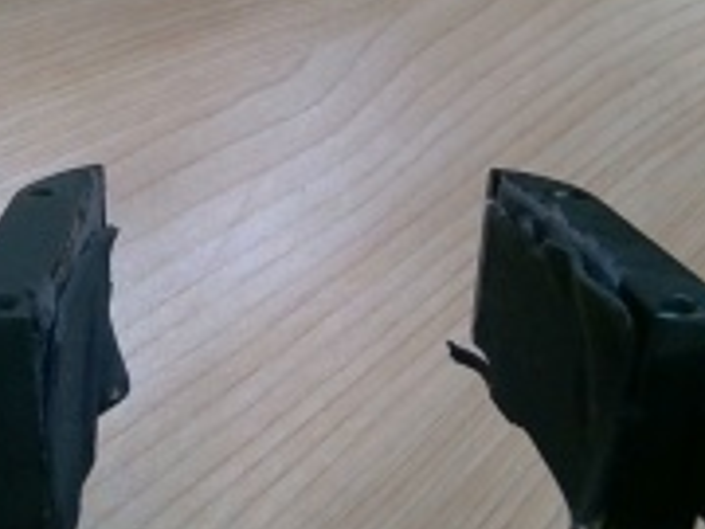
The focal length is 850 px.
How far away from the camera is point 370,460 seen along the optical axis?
17.9 cm

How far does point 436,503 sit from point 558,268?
0.337 ft

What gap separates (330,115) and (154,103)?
46 mm

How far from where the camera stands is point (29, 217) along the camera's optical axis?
8.9 cm

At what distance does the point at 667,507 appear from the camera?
85 mm

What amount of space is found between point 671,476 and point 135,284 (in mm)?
114

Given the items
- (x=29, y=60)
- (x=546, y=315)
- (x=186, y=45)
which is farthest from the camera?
(x=186, y=45)

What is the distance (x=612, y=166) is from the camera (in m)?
0.257

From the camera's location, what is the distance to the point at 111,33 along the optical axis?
0.194 m

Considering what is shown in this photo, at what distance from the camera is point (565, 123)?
0.841 feet

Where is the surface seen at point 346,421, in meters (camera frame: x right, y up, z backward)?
(-0.002, -0.032, -0.180)

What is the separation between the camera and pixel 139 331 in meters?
0.166

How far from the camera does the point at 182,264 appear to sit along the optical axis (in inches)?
6.98

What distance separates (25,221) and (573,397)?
59mm

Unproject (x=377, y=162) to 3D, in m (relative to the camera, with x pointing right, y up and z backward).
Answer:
(0.005, 0.026, -0.216)

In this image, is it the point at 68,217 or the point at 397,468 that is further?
the point at 397,468

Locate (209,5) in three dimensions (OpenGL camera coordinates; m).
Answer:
(-0.037, 0.067, -0.213)

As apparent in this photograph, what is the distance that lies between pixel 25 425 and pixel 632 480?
0.056 meters

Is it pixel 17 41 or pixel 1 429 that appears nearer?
pixel 1 429

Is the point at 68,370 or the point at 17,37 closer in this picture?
the point at 68,370

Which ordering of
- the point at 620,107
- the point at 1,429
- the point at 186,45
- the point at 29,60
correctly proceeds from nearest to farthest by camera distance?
the point at 1,429 → the point at 29,60 → the point at 186,45 → the point at 620,107

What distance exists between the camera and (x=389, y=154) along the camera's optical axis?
0.219 meters

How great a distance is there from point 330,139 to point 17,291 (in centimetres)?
14.4
